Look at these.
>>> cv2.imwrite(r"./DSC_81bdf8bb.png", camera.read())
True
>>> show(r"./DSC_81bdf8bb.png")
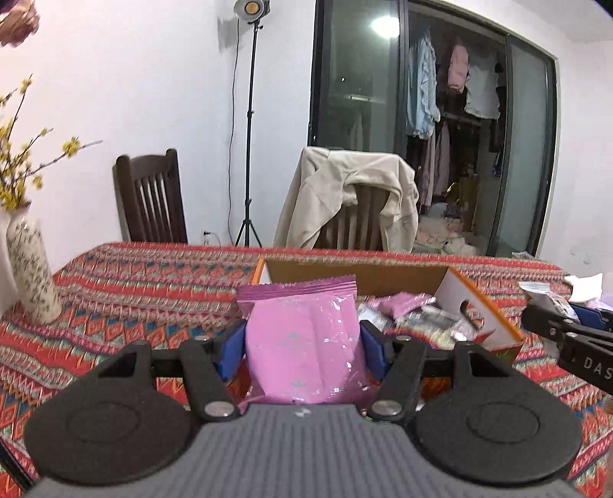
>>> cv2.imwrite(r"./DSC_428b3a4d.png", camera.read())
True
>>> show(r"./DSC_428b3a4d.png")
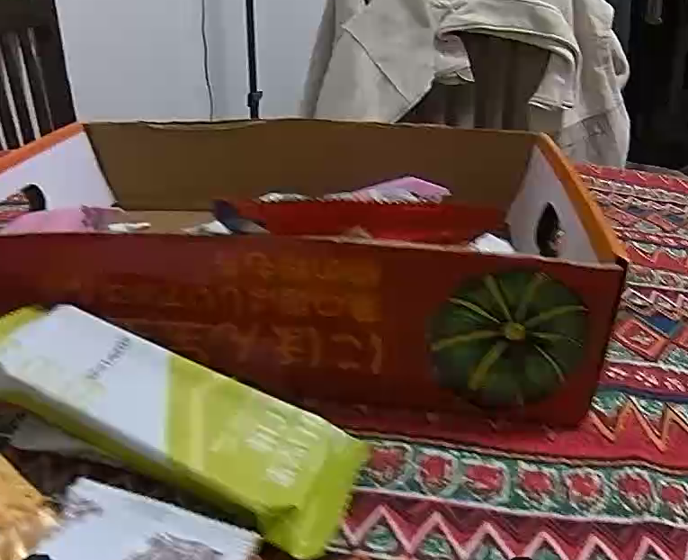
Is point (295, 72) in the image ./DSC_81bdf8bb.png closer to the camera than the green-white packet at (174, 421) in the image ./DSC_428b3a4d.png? No.
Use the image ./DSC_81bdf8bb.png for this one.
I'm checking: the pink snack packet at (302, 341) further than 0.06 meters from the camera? Yes.
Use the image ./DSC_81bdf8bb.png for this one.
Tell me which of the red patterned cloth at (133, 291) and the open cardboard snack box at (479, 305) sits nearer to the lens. The open cardboard snack box.
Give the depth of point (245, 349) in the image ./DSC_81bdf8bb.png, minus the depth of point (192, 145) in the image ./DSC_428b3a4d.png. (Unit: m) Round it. -0.33 meters.
